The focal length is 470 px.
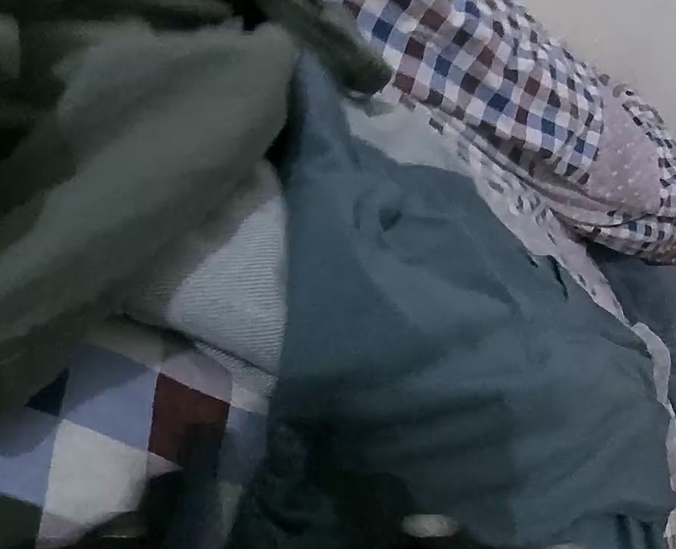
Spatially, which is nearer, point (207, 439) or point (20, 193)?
point (20, 193)

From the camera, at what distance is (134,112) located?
0.098m

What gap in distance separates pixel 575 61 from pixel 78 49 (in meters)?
0.835

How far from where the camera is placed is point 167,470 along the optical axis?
9.9cm

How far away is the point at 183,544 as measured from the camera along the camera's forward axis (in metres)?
0.088

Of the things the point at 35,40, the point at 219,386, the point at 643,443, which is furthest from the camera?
the point at 643,443

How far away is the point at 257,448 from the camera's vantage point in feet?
0.397

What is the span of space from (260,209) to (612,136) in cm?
78.4

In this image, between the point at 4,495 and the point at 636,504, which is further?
the point at 636,504

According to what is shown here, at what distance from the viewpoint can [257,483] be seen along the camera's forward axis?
11.3cm

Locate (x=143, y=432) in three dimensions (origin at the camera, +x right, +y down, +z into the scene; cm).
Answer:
(-4.7, 3.8, 10.1)

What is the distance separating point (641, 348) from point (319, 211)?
0.478 m

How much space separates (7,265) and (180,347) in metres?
0.061

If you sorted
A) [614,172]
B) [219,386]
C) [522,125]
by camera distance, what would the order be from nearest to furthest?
[219,386] < [522,125] < [614,172]

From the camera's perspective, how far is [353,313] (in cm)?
13.1

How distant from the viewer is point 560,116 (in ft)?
2.019

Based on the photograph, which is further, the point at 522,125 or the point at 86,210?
the point at 522,125

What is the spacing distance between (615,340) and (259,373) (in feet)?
1.378

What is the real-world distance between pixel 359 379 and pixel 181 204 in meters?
0.066

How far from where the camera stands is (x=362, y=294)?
13.4 centimetres

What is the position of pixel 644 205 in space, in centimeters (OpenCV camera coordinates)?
(60.7, -14.7, 76.0)

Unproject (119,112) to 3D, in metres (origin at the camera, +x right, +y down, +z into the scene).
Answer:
(-0.050, -0.039, 0.096)

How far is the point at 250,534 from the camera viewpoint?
0.099 metres
